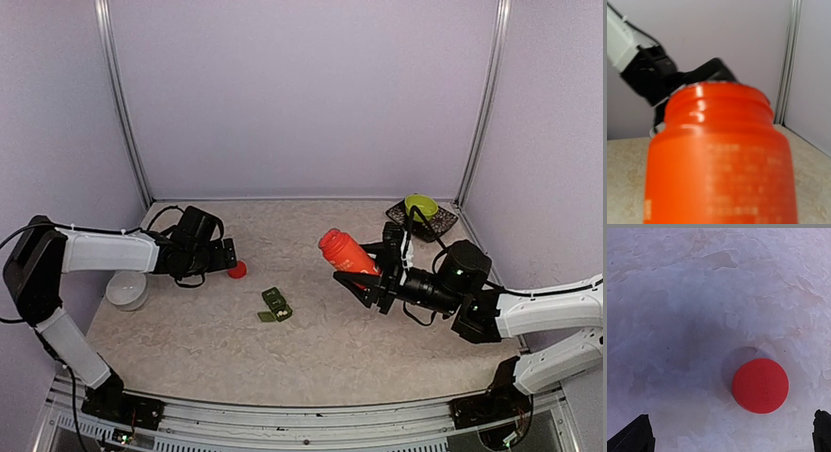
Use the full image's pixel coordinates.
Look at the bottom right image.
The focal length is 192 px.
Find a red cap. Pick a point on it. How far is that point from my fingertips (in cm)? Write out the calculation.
Where the fingertips would meet: pixel (733, 425), depth ~ 9.4 cm
Red cap: pixel (760, 385), depth ~ 16.5 cm
Ahead = object depth - fingertip depth = 16.5 - 9.4 = 7.1 cm
Right of the fingertips ~ 2.5 cm
Down from the fingertips ~ -0.2 cm
Distance = sqrt(ahead**2 + right**2 + down**2) = sqrt(7.1**2 + 2.5**2 + (-0.2)**2) = 7.5 cm
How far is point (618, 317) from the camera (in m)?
0.179
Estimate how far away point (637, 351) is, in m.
0.173
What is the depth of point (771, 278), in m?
0.226
